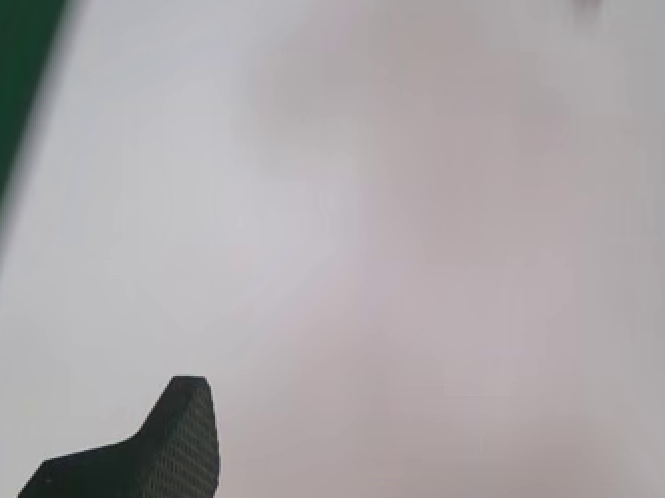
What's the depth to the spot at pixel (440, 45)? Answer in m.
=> About 0.43 meters.
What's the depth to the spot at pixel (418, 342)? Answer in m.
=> About 0.35 meters.
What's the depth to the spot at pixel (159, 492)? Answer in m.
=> About 0.12 meters.
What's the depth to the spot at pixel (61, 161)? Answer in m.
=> About 0.38 meters.
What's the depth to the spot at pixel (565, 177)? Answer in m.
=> About 0.40 meters.
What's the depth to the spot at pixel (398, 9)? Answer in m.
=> About 0.44 meters.
